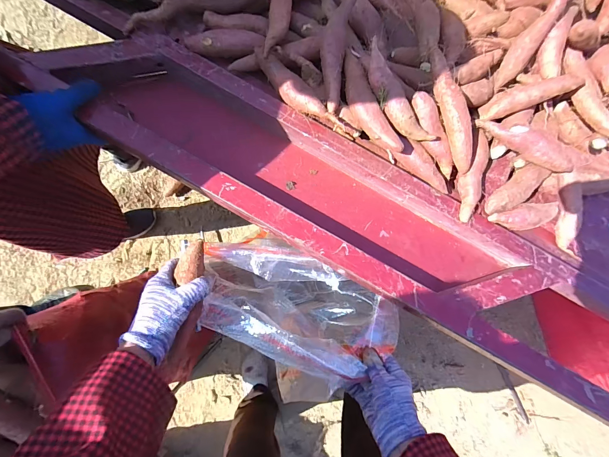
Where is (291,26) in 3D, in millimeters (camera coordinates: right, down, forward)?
(-23, -358, 536)

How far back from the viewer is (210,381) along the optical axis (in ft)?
3.79

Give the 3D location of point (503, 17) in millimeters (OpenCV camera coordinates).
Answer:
(361, -384, 550)

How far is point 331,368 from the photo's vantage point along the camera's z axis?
424 mm

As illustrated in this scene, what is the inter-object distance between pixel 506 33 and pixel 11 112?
2.513ft

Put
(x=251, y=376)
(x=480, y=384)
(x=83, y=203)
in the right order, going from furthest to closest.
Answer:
(x=480, y=384) > (x=251, y=376) > (x=83, y=203)

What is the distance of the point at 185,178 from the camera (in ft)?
1.47

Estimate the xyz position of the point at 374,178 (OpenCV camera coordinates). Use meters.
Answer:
(0.116, -0.082, 0.500)

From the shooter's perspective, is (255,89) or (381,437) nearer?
(381,437)

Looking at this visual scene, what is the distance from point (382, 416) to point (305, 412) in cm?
92.8

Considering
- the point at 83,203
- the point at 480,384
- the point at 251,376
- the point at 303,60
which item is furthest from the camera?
the point at 480,384

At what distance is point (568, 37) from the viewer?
0.50 m

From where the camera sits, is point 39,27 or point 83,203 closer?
point 83,203

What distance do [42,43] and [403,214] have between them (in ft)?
5.64

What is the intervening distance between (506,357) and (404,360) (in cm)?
89.1

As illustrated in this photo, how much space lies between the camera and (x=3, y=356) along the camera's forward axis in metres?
0.53

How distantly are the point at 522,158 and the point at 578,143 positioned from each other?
0.14 m

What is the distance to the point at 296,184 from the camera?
51.1 cm

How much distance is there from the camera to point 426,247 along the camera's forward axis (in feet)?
1.69

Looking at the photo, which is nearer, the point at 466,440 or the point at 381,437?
the point at 381,437

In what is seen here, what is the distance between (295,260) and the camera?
0.50 meters

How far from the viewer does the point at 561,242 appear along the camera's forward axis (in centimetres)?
52.9

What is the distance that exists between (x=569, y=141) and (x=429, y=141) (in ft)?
0.96
